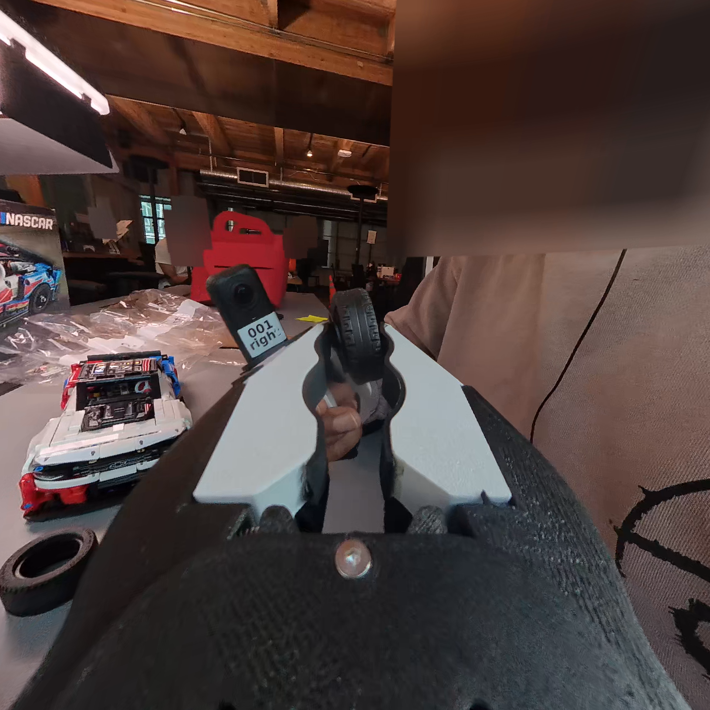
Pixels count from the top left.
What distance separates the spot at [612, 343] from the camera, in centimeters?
~18 cm.
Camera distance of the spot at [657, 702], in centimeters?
~4 cm.
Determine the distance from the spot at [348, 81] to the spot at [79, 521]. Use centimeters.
~452 cm.
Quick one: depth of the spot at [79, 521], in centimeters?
~23 cm.
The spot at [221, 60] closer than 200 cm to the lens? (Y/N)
N.
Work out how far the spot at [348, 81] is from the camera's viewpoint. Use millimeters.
~3389 mm.
